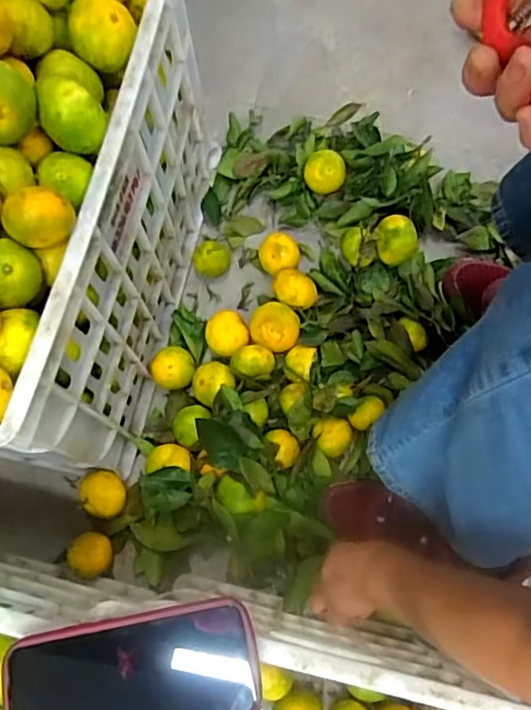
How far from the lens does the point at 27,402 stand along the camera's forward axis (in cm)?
44.1

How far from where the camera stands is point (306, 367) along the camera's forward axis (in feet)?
2.332

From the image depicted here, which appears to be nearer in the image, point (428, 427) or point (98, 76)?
point (428, 427)

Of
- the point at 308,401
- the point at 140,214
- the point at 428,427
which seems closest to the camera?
the point at 428,427

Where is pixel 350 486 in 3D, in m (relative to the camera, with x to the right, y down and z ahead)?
(0.104, 0.161, 0.655)

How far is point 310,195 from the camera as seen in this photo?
808mm

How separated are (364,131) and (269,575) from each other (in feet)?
1.950

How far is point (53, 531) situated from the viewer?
709 mm

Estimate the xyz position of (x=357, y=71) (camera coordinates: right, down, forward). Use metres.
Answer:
(0.141, -0.407, 0.879)

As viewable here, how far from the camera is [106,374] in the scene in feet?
1.979

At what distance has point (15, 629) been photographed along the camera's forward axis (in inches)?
15.08

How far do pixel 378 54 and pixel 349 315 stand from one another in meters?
0.418

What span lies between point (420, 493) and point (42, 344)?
0.351m

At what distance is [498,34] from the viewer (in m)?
0.301

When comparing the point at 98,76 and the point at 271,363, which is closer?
the point at 98,76

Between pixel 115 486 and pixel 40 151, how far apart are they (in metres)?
0.368

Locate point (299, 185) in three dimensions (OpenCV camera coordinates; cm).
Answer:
(5.2, -22.7, 81.5)

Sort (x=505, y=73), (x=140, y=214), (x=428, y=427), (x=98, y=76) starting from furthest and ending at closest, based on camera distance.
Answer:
(x=140, y=214) → (x=98, y=76) → (x=428, y=427) → (x=505, y=73)

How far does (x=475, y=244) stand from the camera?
776mm

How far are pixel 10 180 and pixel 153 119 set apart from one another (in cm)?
18.7

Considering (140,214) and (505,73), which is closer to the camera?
(505,73)

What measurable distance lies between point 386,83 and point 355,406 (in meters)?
0.491

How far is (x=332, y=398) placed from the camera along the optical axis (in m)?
0.681
